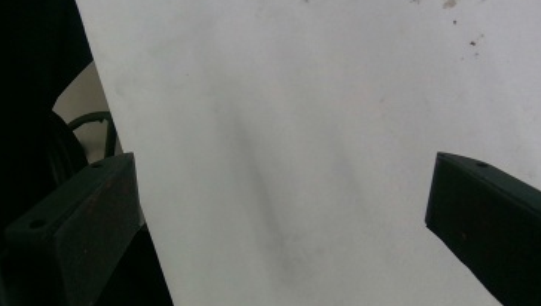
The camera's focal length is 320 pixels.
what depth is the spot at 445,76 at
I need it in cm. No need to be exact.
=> 16 centimetres
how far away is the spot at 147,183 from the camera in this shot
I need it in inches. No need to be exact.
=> 7 inches
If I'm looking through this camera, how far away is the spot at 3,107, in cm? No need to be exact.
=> 31 centimetres
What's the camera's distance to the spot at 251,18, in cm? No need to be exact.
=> 17 centimetres
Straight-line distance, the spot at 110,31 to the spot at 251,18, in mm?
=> 80 millimetres
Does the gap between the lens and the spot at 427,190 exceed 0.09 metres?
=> yes
